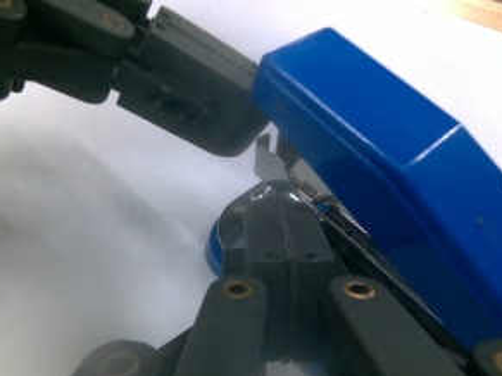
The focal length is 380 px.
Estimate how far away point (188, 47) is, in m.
0.090
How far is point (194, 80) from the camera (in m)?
0.092
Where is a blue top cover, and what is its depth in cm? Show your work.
Pixel: (466, 240)
Opposite edges: (394, 263), (500, 172)
Size in pixels = sqrt((500 - 394)^2 + (263 - 172)^2) = 140 px
True size ≈ 2.9 cm
Distance = focal length * true size / size in pixels = 380 * 2.9 / 140 = 7.9 cm
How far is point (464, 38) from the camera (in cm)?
22.4
